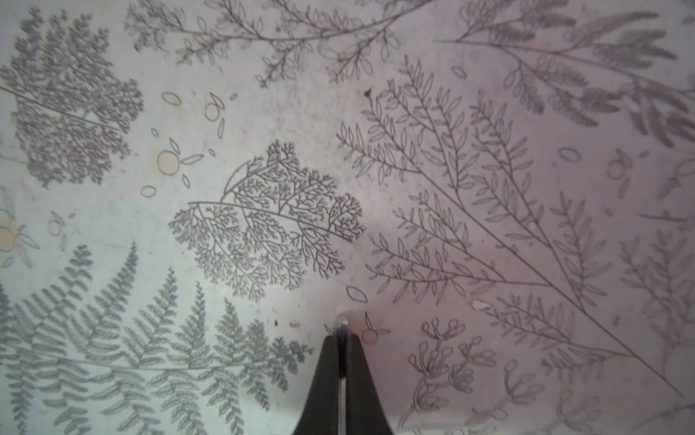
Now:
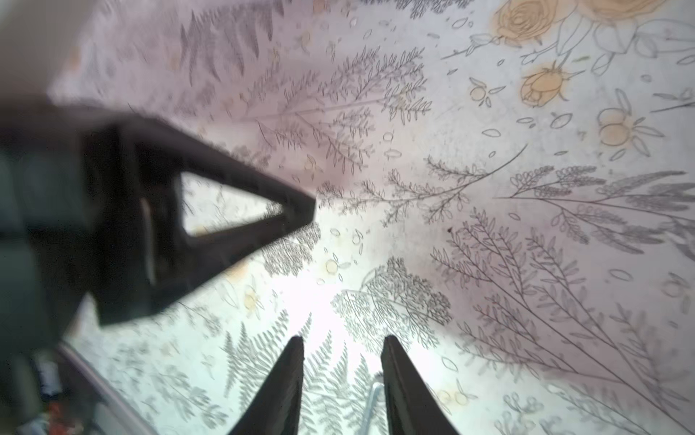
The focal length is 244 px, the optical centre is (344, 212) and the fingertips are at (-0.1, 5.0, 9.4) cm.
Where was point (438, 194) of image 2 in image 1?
[352, 31]
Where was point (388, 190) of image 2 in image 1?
[270, 20]
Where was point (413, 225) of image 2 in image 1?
[311, 85]
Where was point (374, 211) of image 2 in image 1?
[244, 58]
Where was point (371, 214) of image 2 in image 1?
[239, 65]
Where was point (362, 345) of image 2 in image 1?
[228, 286]
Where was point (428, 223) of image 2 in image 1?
[335, 82]
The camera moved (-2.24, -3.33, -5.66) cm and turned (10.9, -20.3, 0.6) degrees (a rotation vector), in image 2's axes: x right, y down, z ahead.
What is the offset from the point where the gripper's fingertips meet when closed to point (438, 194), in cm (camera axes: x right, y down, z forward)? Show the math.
Same point in image 1: (352, 31)
Lens distortion: small
Without the rotation = (352, 31) rotated by (-10.9, 20.3, -0.6) degrees = (436, 85)
Disparity in y = 85 − 194 = -109 px
Pixels from centre = 85 − 212 = -127 px
Depth = (focal length × move down − pixels from centre × move ahead) ÷ disparity = (244 × (-3.33) − (-127) × (-5.66)) ÷ (-109) = (-812.52 − 718.82) ÷ (-109) = -1531.34 ÷ (-109) = 14.0 cm
Right of the camera = (x − centre x) × depth ÷ focal length = (438 − 344) × 14.0 ÷ 244 = 5.4 cm
Down from the camera = (y − centre y) × depth ÷ focal length = (194 − 212) × 14.0 ÷ 244 = -1.0 cm
From the fingertips = (right, down, depth) − fingertips = (5.4, -1.0, 14.0) − (-0.1, 5.0, 9.4) = (5.5, -6.0, 4.6) cm
Is that point where the fingertips would close? no
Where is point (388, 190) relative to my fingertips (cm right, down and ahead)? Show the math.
Same point in image 1: (270, 20)
Lens distortion: small
Without the rotation = (270, 20) rotated by (-10.9, 20.3, -0.6) degrees = (361, 92)
Disparity in y = 92 − 190 = -98 px
Pixels from centre = 92 − 212 = -120 px
Depth = (focal length × move down − pixels from centre × move ahead) ÷ disparity = (244 × (-3.33) − (-120) × (-5.66)) ÷ (-98) = (-812.52 − 679.2) ÷ (-98) = -1491.72 ÷ (-98) = 15.2 cm
Right of the camera ≈ 2.8 cm
Down from the camera ≈ -1.2 cm
From the fingertips = (right, down, depth) − fingertips = (2.8, -1.2, 15.2) − (-0.1, 5.0, 9.4) = (2.9, -6.2, 5.8) cm
Is that point where the fingertips would close? no
